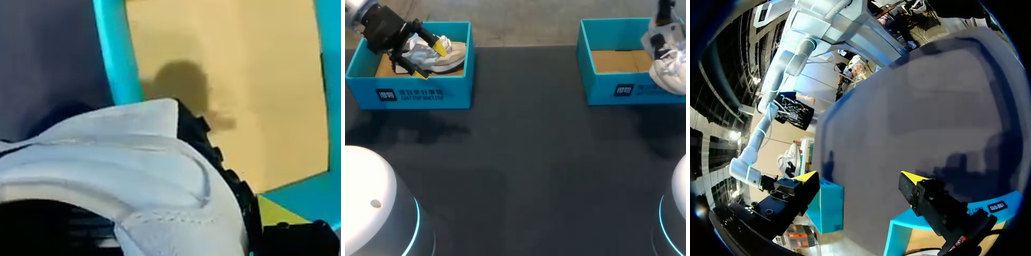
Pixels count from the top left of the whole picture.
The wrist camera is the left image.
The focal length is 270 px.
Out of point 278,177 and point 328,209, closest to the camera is point 328,209.
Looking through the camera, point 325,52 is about 33.4 cm away.
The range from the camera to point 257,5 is 33.0 cm.
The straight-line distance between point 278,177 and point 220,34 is 24.9 cm.
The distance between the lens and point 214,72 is 36.0 cm.
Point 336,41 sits 29.9 cm from the camera.
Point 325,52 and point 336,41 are 3.6 cm apart.
